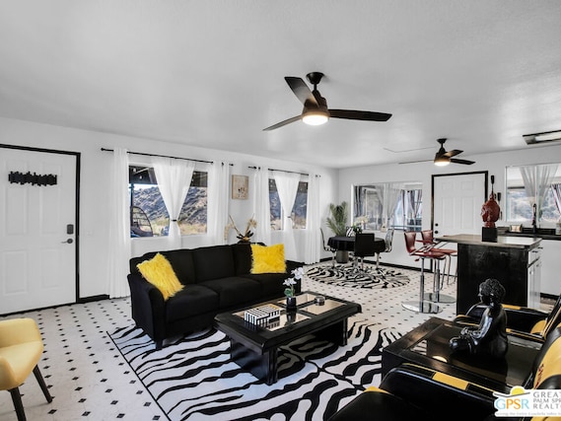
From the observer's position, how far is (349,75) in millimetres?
2499

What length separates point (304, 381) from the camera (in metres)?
2.48

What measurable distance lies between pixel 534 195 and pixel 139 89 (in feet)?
21.6

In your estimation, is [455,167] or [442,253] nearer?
[442,253]

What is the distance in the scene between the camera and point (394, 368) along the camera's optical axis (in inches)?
64.6

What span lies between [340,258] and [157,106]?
217 inches

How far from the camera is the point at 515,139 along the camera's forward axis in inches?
187

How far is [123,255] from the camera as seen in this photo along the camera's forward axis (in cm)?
456

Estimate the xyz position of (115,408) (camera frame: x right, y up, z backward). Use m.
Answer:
(-1.17, -1.40, -2.08)

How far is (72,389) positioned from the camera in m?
2.27

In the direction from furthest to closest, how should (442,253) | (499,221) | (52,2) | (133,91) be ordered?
(499,221)
(442,253)
(133,91)
(52,2)

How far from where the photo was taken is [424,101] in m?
3.13

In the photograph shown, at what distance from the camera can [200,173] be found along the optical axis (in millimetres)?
5632

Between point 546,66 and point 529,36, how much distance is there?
603mm

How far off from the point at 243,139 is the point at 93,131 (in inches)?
87.8

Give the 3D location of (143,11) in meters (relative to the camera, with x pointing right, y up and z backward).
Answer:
(-0.78, 1.13, -1.67)

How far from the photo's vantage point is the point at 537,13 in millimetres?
1717

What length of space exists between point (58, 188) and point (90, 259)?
1102mm

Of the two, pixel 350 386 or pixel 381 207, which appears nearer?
pixel 350 386

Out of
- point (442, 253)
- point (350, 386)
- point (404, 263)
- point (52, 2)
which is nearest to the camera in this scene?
point (52, 2)

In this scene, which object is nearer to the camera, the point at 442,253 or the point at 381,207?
the point at 442,253

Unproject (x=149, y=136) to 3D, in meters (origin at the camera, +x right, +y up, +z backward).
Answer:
(-2.08, 1.17, -4.67)

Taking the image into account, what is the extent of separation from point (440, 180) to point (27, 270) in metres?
7.51
